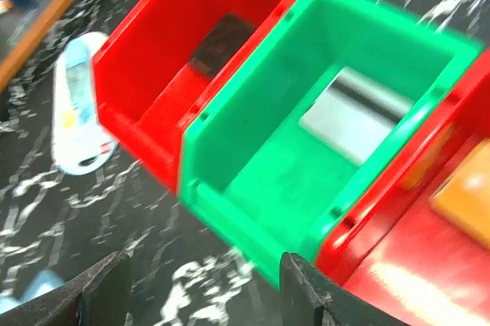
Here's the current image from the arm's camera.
quick one: does the green plastic bin at (272, 186) move right or left to get to the red plastic bin at (399, 256)?
=> right
If the green plastic bin at (272, 186) were slid to the red plastic bin at (399, 256), which way would it move in the image, down or up?
=> down
